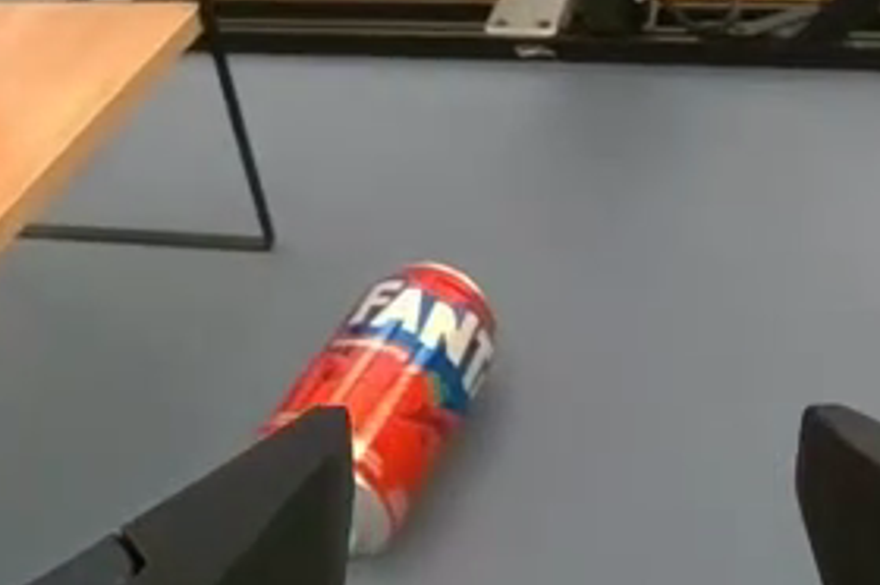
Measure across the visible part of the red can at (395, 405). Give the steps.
True span ≈ 5.9 cm
Endpoints: (322, 354), (446, 440)
Apparent span = √((446 - 322)² + (440 - 354)²) = 151 px
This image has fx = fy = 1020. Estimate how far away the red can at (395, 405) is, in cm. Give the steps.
Depth = focal length × true span / apparent span = 1020 × 5.9 / 151 = 39.9 cm
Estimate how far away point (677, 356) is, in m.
0.466
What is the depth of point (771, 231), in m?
0.533
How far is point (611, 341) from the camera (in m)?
0.479
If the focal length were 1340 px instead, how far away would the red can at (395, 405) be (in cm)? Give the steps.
Depth = focal length × true span / apparent span = 1340 × 5.9 / 151 = 52.4 cm
